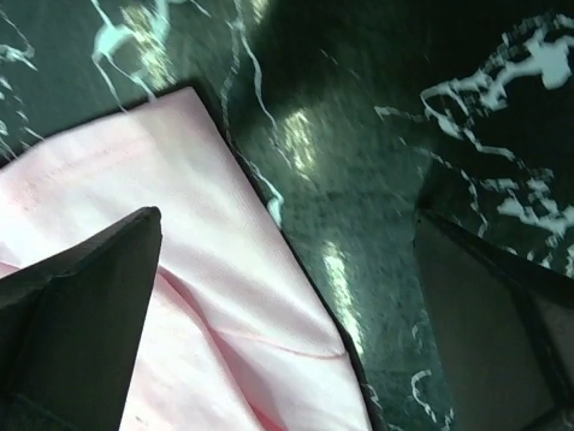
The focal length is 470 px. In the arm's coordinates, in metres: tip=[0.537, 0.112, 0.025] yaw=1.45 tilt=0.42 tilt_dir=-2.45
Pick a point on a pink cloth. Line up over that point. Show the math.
Pink cloth: pixel (242, 359)
Going straight down, the gripper lands at: (296, 194)
Gap right in the image: about -0.029 m
Gap up in the image: about -0.114 m
Image right, in the arm's axes = (cos(yaw), sin(yaw)) = (cos(1.45), sin(1.45)) = (0.121, 0.993)
Image up, in the arm's axes = (-sin(yaw), cos(yaw)) = (-0.993, 0.121)
Move = gap right * image right + gap up * image up = -0.029 * (0.121, 0.993) + (-0.114) * (-0.993, 0.121) = (0.110, -0.043) m
New position = tip + move = (0.537, 0.112) + (0.110, -0.043) = (0.647, 0.069) m
Distance to move = sqrt(0.110^2 + (-0.043)^2) = 0.118 m
Lined up before the move (within 0.02 m)? 0.118 >= 0.02, so no
